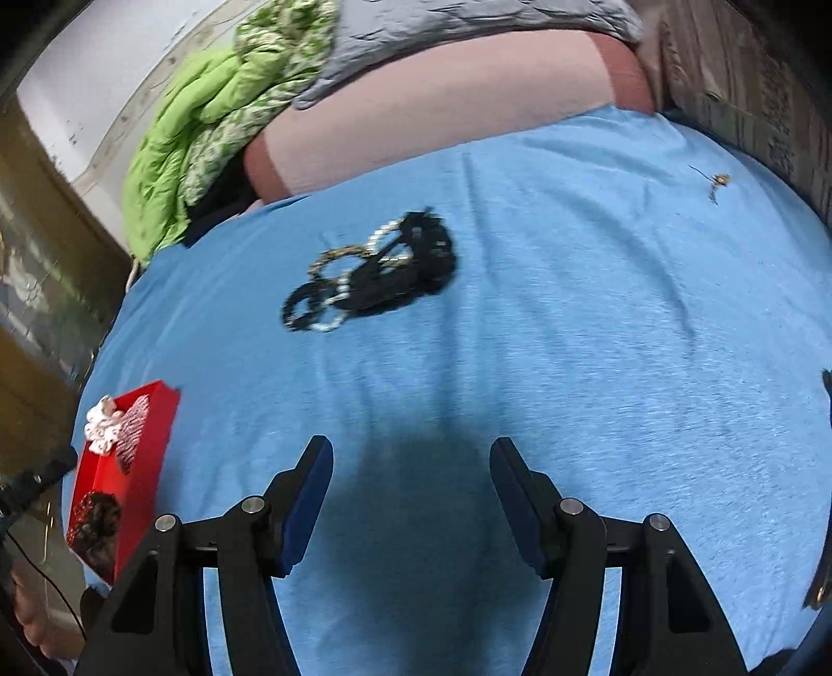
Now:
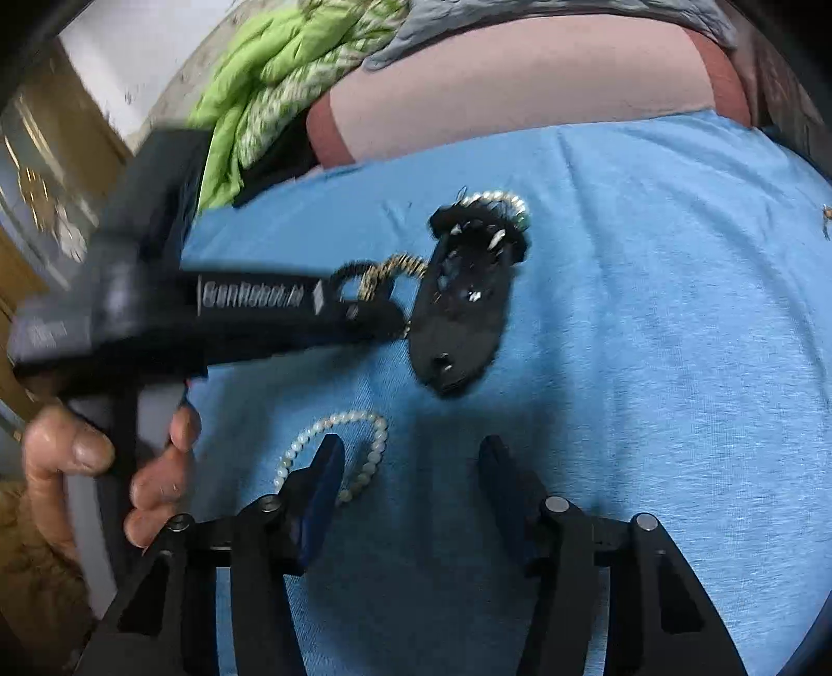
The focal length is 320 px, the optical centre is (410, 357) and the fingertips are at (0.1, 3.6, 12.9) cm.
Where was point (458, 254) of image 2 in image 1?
[379, 272]
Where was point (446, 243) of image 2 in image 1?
[374, 264]
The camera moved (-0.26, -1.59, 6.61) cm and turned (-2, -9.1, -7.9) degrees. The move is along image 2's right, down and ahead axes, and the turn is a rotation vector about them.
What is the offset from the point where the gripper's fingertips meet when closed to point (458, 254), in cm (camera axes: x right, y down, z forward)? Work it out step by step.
Match in image 1: (379, 272)
Lens distortion: too large to triangulate
Estimated depth ≈ 15.1 cm
Right of the camera ≈ 2.4 cm
Down from the camera ≈ -5.1 cm
From the fingertips = (right, down, depth) - fingertips = (2.4, -5.1, 15.1) - (0.1, 3.6, 12.9) = (2.3, -8.7, 2.2) cm
If I closed now, would that point be between the fingertips? no
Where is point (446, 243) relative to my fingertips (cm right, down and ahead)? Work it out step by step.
Match in image 1: (374, 264)
Lens distortion: too large to triangulate
Estimated depth ≈ 15.2 cm
Right of the camera ≈ 1.8 cm
Down from the camera ≈ -5.7 cm
From the fingertips = (right, down, depth) - fingertips = (1.8, -5.7, 15.2) - (0.1, 3.6, 12.9) = (1.7, -9.3, 2.3) cm
If I closed now, would that point be between the fingertips? no
